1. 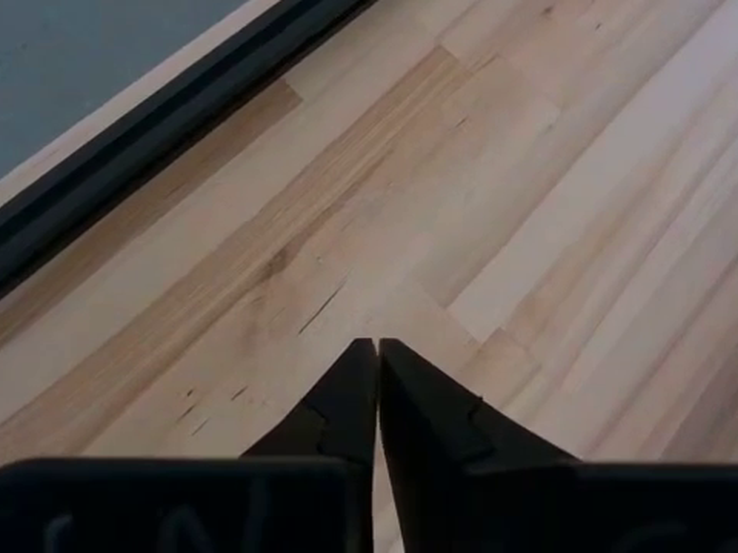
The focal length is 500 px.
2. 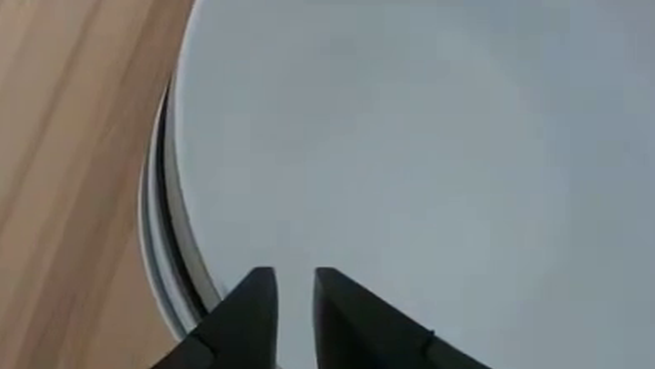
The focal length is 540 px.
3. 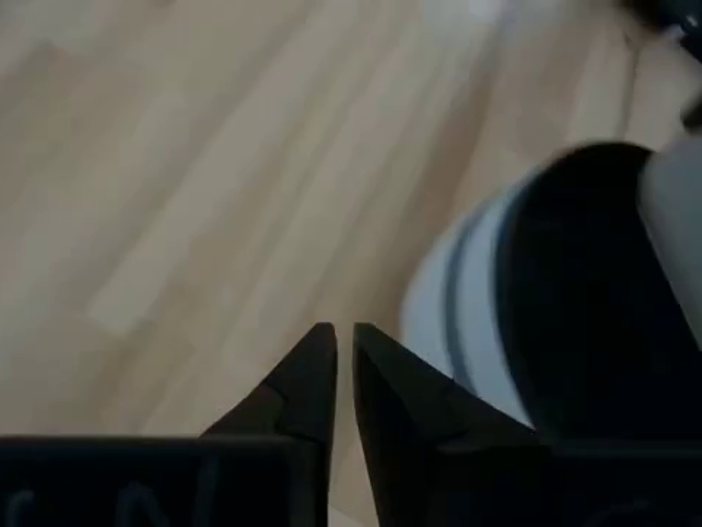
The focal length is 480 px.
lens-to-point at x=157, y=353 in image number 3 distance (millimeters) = 205
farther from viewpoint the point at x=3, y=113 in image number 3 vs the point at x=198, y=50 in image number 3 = point at x=198, y=50 in image number 3
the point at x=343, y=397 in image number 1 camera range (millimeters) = 76
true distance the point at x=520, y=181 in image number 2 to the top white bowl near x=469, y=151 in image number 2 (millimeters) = 19
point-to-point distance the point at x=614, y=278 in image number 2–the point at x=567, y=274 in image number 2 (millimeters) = 12
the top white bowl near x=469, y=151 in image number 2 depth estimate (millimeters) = 174
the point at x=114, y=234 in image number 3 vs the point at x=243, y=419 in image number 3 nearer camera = point at x=243, y=419 in image number 3
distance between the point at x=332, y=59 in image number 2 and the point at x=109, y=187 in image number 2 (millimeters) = 118
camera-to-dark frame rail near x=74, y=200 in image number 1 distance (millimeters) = 190
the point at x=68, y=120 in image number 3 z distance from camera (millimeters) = 216
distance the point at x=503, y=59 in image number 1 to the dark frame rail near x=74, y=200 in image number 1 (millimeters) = 219
